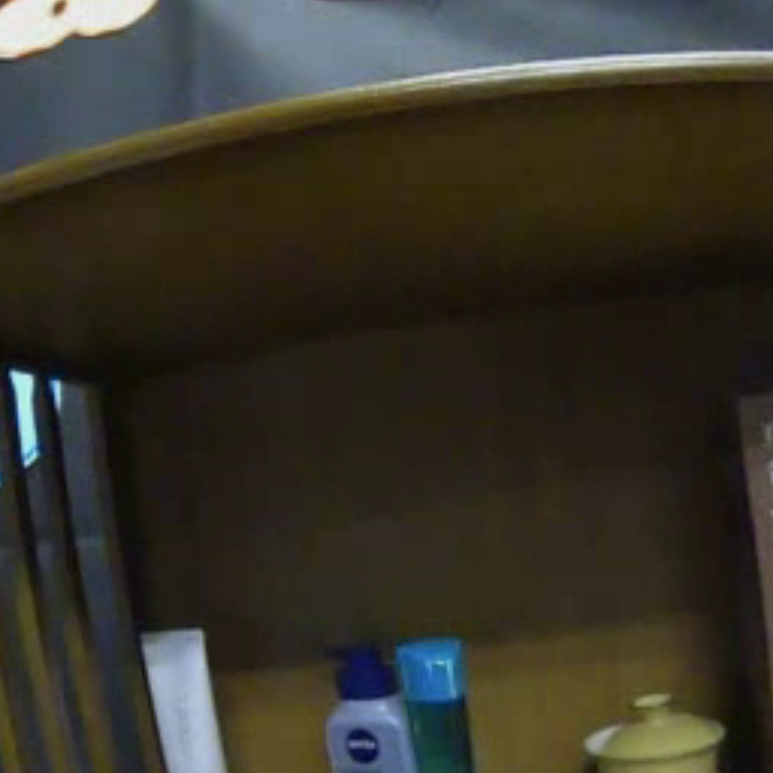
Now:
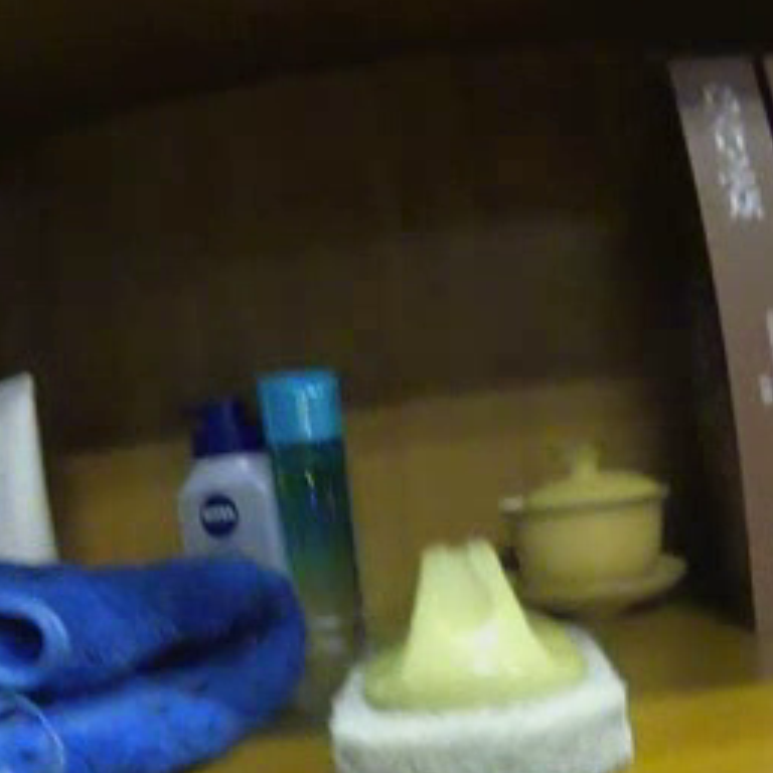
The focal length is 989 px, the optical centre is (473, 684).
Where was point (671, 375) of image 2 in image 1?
[729, 625]
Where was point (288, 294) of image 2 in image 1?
[402, 523]
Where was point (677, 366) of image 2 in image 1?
[734, 620]
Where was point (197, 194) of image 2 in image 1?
[325, 443]
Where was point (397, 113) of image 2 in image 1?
[496, 371]
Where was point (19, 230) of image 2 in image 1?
[161, 452]
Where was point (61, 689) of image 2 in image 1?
out of view
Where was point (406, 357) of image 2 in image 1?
[507, 590]
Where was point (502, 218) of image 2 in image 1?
[589, 475]
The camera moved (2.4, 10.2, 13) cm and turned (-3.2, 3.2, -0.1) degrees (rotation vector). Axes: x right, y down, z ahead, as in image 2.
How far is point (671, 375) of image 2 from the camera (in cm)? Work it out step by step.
Same point in image 1: (729, 625)
Lens distortion: too large to triangulate
Depth by eye ≈ 49.8 cm
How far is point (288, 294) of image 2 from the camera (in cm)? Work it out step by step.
Same point in image 1: (402, 523)
Lens distortion: too large to triangulate
Depth by eye ≈ 49.5 cm
